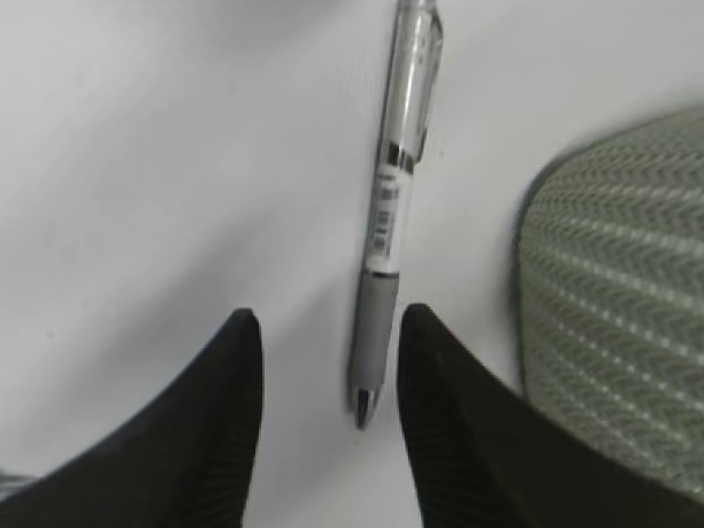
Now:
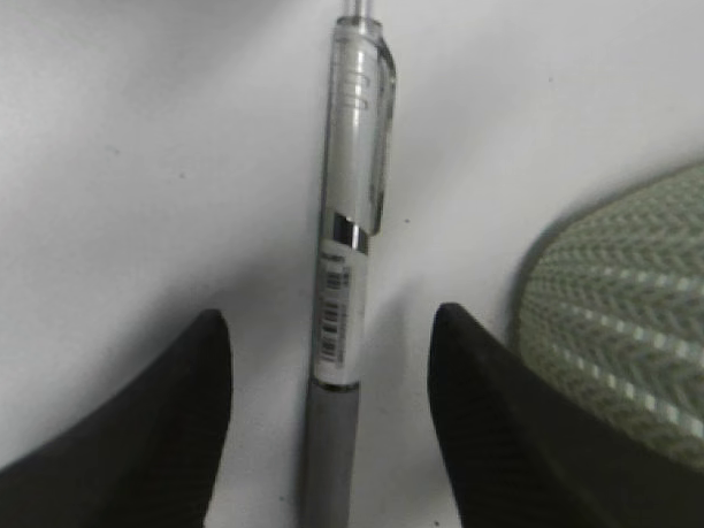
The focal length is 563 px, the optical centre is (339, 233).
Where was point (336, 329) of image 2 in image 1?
[386, 231]
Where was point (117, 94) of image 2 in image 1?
[243, 44]
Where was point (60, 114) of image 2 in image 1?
[203, 57]
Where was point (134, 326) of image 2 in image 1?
[243, 217]
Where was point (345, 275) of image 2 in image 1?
[396, 191]
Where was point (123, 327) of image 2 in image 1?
[236, 217]
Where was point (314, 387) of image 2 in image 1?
[366, 274]
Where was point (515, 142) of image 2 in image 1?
[529, 95]
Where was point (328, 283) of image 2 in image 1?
[382, 197]
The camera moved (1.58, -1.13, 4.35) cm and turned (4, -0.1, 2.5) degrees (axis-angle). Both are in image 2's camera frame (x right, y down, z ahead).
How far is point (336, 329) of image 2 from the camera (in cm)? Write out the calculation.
Same point in image 1: (386, 231)
Lens distortion: small
With the camera's turn undone = (386, 231) rotated by (-4, 0.1, -2.5) degrees = (388, 268)
Disparity in y = 268 - 329 = -61 px
Pixels from centre = 268 - 233 = 35 px
Depth = (focal length * move down - pixels from centre * move ahead) / disparity = (563 * (-1.13) - 35 * 4.35) / (-61) = (-636.19 - 152.25) / (-61) = -788.44 / (-61) = 12.9 cm
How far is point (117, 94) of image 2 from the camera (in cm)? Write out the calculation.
Same point in image 1: (243, 44)
Lens distortion: small
With the camera's turn undone = (243, 44) rotated by (-4, 0.1, -2.5) degrees = (239, 91)
Disparity in x = 239 - 117 = 122 px
Pixels from centre = 239 - 339 = -100 px
Depth = (focal length * move right - pixels from centre * move ahead) / disparity = (563 * 1.58 - (-100) * 4.35) / 122 = (889.54 - (-435)) / 122 = 1324.54 / 122 = 10.9 cm
